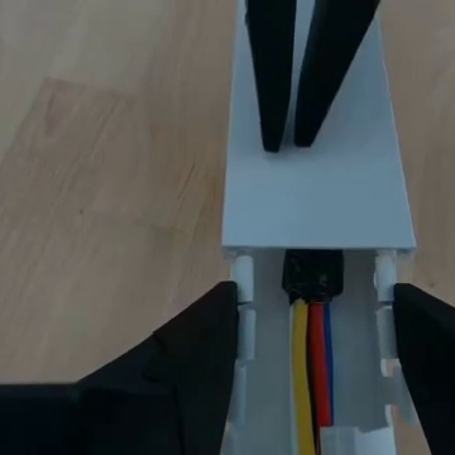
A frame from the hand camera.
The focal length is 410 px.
What is the vertical displacement of the white channel at [316, 177] from the gripper axis in the end effector's frame? Up 2.9 centimeters.
How far does the TCP still need to travel forward to reach the level of the white channel at [316, 177]? 1.5 centimeters.
